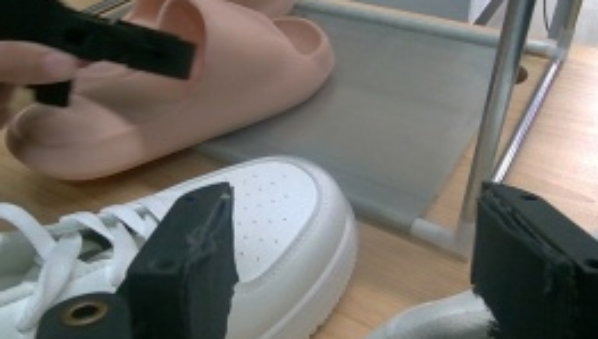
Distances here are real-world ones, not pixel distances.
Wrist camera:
Between the spot at pixel (x=364, y=39) and the spot at pixel (x=180, y=153), the distance is 22 cm.
The distance from the camera to the spot at pixel (x=339, y=139) is 35 cm.
The spot at pixel (x=565, y=183) sits 31 cm from the camera.
The camera is separated from the spot at pixel (x=364, y=39) by 47 cm.
